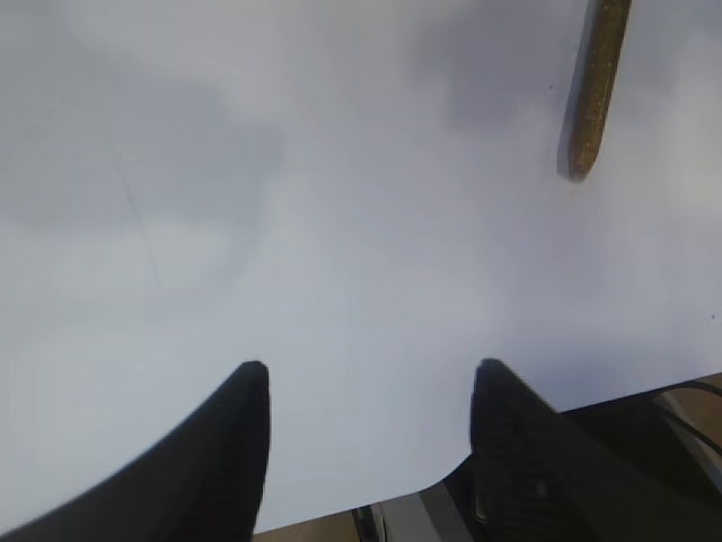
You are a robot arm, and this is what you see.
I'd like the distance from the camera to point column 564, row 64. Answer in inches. 10.6 inches
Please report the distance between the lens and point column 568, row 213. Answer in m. 0.283 meters
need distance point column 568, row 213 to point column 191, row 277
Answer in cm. 19.0 centimeters
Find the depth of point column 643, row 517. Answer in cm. 6.6 centimeters
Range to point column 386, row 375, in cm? 28.8 centimeters
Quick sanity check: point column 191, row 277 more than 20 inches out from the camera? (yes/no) No
